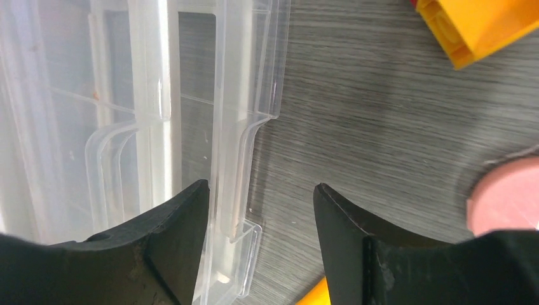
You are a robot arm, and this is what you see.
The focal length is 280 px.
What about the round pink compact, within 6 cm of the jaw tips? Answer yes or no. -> no
